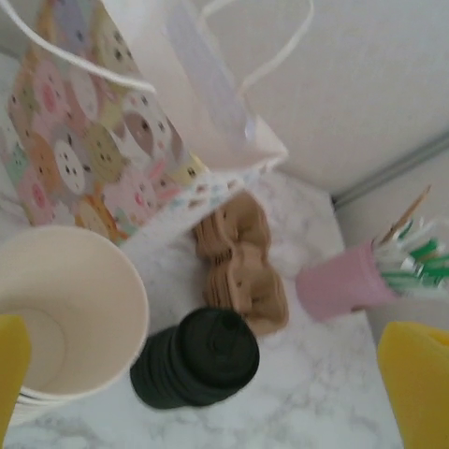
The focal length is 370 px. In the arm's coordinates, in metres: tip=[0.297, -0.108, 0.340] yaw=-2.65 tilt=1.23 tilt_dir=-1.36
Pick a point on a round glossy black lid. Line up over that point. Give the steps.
Round glossy black lid: at (217, 341)
Spot straight below the gripper: (52, 397)
Gap right in the image ≈ 0.169 m
Gap up in the image ≈ 0.080 m
Image right, in the arm's axes = (cos(yaw), sin(yaw)) = (cos(-2.65), sin(-2.65)) = (-0.882, -0.472)
Image up, in the arm's axes = (-sin(yaw), cos(yaw)) = (0.472, -0.882)
Move = gap right · image right + gap up · image up = 0.169 · (-0.882, -0.472) + 0.080 · (0.472, -0.882) = (-0.111, -0.150) m
Target = tip + move = (0.297, -0.108) + (-0.111, -0.150) = (0.186, -0.258) m
Distance to move = √((-0.111)² + (-0.150)²) = 0.187 m
Already lined up (within 0.02 m)? 0.187 ≥ 0.02, so no
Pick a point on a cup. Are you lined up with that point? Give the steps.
Cup: at (195, 364)
Spot straight below the gripper: (52, 397)
Gap right in the image ≈ 0.149 m
Gap up in the image ≈ 0.058 m
Image right, in the arm's axes = (cos(yaw), sin(yaw)) = (cos(-2.65), sin(-2.65)) = (-0.882, -0.472)
Image up, in the arm's axes = (-sin(yaw), cos(yaw)) = (0.472, -0.882)
Move = gap right · image right + gap up · image up = 0.149 · (-0.882, -0.472) + 0.058 · (0.472, -0.882) = (-0.104, -0.121) m
Target = tip + move = (0.297, -0.108) + (-0.104, -0.121) = (0.193, -0.229) m
Distance to move = √((-0.104)² + (-0.121)²) = 0.160 m
Lined up (within 0.02 m)? 0.160 ≥ 0.02, so no
